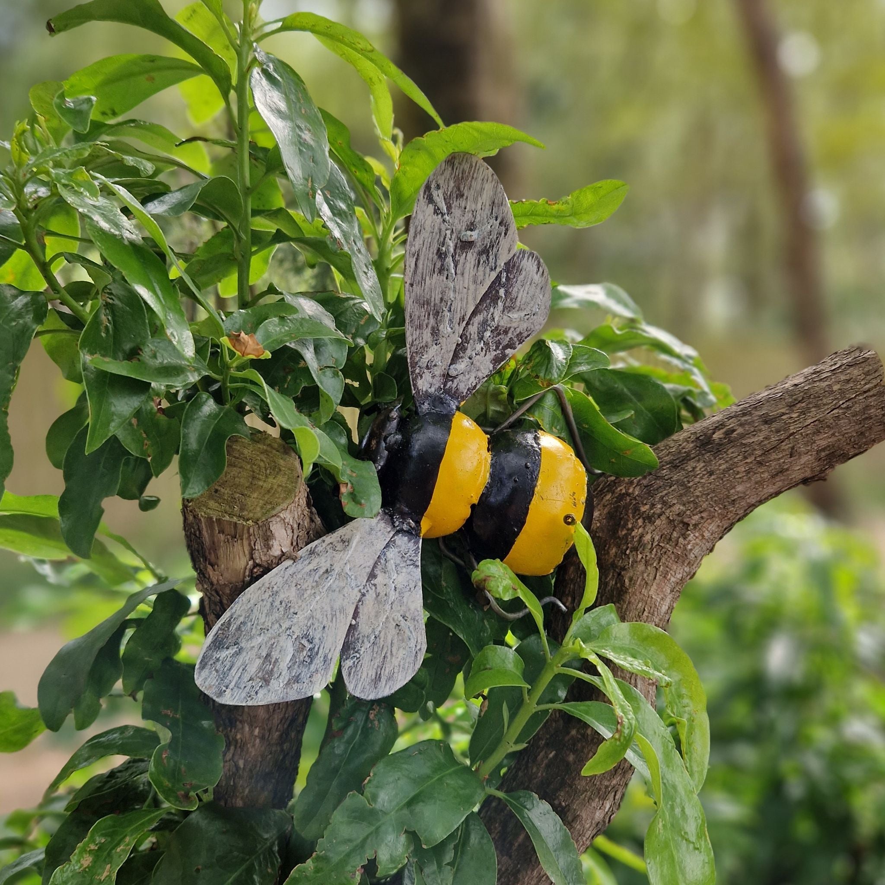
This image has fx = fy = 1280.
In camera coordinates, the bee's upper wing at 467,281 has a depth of 65 centimeters.
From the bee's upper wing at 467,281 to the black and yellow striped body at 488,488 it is 11 centimeters.
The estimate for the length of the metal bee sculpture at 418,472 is 27 centimeters.
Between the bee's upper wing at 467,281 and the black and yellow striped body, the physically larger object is the bee's upper wing.
